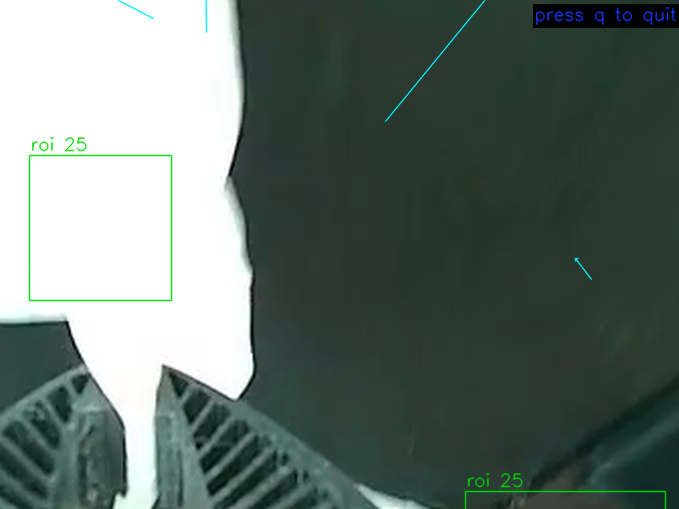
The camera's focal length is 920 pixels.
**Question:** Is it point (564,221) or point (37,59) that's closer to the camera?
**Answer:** point (37,59)

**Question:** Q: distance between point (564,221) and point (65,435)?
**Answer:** 174 mm

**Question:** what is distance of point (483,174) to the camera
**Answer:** 251 mm

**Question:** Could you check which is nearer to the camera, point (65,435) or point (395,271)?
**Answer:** point (65,435)

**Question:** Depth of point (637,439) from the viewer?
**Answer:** 272 mm

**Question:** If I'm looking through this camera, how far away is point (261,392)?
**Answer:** 257 mm

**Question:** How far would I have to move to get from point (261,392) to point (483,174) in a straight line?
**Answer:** 85 mm

